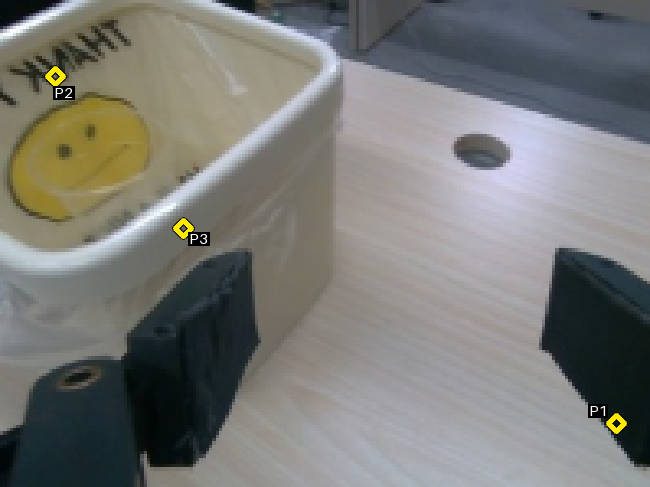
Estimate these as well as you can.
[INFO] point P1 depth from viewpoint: 0.072 m.
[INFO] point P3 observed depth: 0.150 m.
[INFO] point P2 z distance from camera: 0.245 m.
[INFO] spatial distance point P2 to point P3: 0.159 m.
